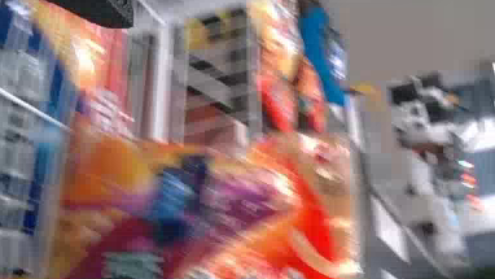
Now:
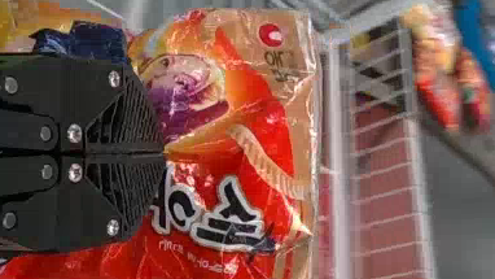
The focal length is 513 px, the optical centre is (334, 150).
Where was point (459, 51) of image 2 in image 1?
[300, 59]
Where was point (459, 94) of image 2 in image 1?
[296, 103]
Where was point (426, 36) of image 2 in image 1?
[270, 38]
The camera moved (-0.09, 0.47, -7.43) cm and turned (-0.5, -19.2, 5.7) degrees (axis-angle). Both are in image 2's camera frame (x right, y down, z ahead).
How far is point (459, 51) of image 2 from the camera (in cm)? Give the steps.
Match in image 1: (300, 59)
Lens distortion: small
With the camera's turn undone = (300, 59) rotated by (0.5, 19.2, -5.7) degrees = (466, 47)
Disparity in x = 466 − 459 = 7 px, too small to triangulate
Estimated depth ≈ 151.4 cm
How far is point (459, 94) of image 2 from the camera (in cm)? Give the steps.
Match in image 1: (296, 103)
Lens distortion: small
With the camera's turn undone = (296, 103) rotated by (0.5, 19.2, -5.7) degrees = (466, 92)
Disparity in x = 466 − 459 = 7 px, too small to triangulate
Estimated depth ≈ 143.7 cm
